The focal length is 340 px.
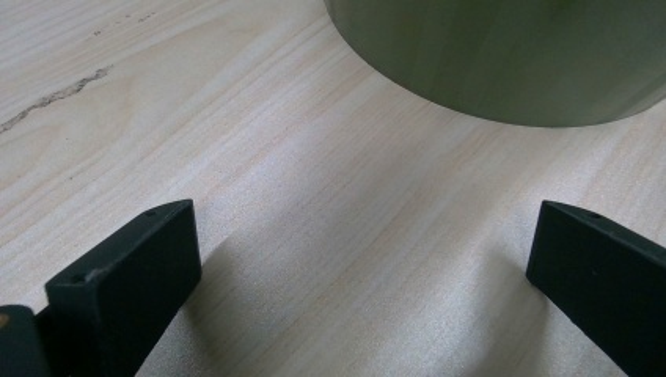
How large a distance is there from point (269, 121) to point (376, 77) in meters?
0.044

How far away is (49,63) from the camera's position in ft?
0.439

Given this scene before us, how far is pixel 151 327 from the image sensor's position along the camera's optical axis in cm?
6.5

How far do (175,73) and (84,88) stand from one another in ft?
0.111

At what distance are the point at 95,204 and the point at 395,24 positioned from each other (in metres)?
0.111

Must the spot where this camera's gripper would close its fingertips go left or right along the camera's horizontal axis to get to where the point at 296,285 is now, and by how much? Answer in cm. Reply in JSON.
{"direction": "left", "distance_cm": 2.0}

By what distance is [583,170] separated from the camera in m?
0.112

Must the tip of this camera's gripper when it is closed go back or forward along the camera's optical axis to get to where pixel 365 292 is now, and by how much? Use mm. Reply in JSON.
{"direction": "back", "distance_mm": 19}

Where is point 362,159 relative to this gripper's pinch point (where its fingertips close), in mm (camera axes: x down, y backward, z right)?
(-17, -1, 0)

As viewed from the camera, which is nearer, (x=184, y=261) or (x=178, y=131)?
(x=184, y=261)

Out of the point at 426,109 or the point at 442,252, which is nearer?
the point at 442,252

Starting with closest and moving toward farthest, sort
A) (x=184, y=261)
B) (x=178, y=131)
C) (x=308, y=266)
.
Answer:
(x=184, y=261) → (x=308, y=266) → (x=178, y=131)

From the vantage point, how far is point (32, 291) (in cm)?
9.5

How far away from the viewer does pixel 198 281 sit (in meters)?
0.093

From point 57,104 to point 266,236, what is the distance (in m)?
0.096

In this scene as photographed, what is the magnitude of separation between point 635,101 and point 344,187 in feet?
0.328

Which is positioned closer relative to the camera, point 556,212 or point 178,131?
point 556,212

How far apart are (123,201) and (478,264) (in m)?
0.110

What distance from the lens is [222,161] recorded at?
0.114 m

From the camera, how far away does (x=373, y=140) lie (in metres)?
0.117

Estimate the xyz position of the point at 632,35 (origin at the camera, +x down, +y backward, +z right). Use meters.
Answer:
(-0.038, -0.085, 0.075)

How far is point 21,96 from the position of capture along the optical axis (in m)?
0.126

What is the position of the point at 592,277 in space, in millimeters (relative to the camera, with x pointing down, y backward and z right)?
(18, -70, 54)

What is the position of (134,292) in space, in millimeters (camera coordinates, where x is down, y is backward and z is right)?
(19, -60, -35)

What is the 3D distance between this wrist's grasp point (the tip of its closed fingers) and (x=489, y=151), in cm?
4.8

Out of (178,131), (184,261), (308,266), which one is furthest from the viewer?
(178,131)

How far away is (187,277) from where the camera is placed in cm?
7.8
